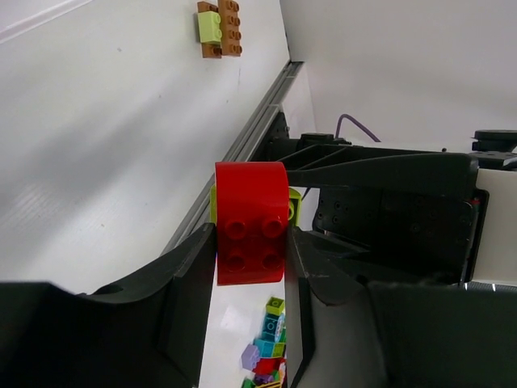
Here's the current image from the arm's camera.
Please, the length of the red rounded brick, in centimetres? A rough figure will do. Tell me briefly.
The longest measurement of the red rounded brick is around 6 cm.
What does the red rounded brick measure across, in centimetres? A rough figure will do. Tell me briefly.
The estimated width of the red rounded brick is 3 cm.
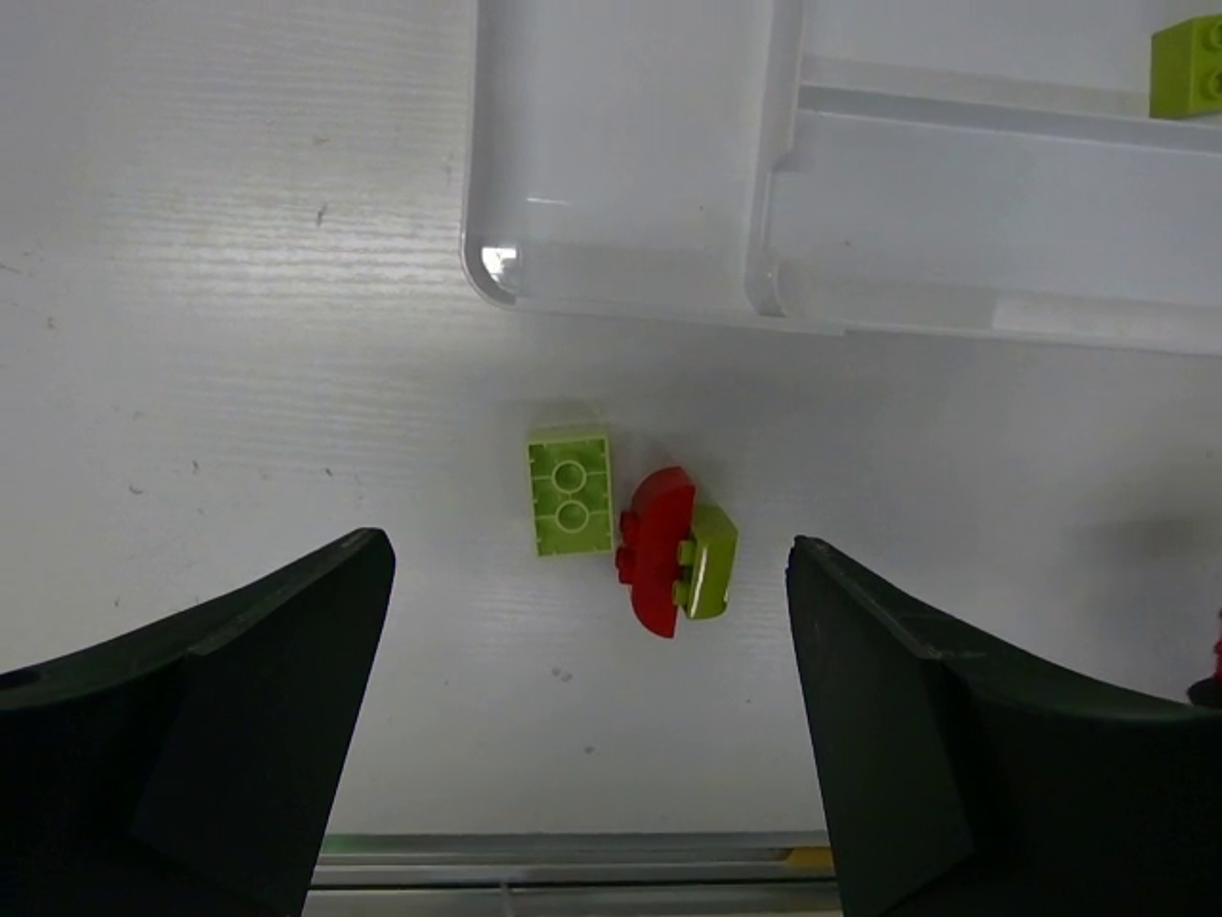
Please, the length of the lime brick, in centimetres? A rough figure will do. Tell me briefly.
The longest measurement of the lime brick is around 5 cm.
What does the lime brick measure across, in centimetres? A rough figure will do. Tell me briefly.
The estimated width of the lime brick is 3 cm.
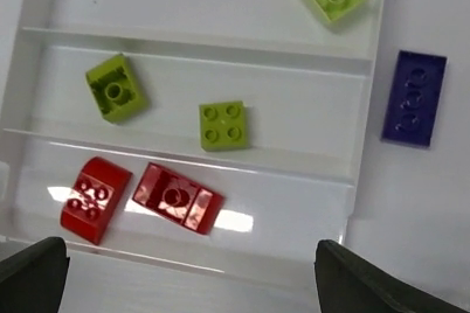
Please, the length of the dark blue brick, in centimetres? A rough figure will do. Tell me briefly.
The longest measurement of the dark blue brick is around 6 cm.
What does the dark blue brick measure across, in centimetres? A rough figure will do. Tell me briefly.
The estimated width of the dark blue brick is 3 cm.
